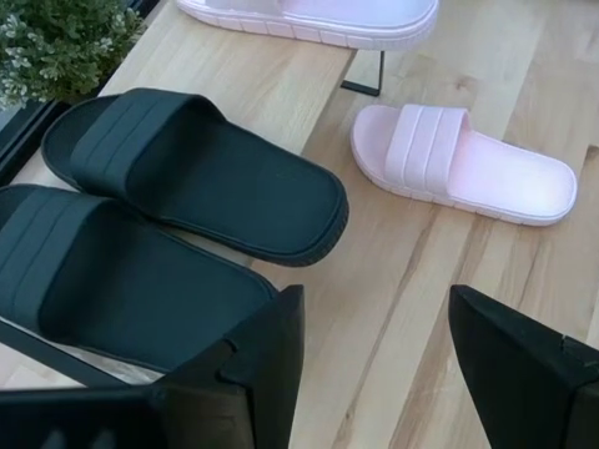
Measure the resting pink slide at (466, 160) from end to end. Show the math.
True size ≈ 24.6 cm
Edges: (352, 133), (575, 186)
Size in pixels = √((575 − 352)² + (186 − 133)²) = 229 px
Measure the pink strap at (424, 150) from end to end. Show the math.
True size ≈ 9.1 cm
Edges: (412, 188), (438, 108)
Size in pixels = √((438 − 412)² + (188 − 108)²) = 84 px
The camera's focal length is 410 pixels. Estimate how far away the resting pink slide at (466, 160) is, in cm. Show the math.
Depth = focal length × true size / size in pixels = 410 × 24.6 / 229 = 44.0 cm
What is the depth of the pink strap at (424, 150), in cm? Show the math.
Depth = focal length × true size / size in pixels = 410 × 9.1 / 84 = 44.4 cm
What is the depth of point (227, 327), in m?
0.24
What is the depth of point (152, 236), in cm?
26.8
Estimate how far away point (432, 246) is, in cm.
43.9
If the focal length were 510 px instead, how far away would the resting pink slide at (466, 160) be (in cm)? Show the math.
Depth = focal length × true size / size in pixels = 510 × 24.6 / 229 = 54.8 cm
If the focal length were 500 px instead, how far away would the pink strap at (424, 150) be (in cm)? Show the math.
Depth = focal length × true size / size in pixels = 500 × 9.1 / 84 = 54.2 cm
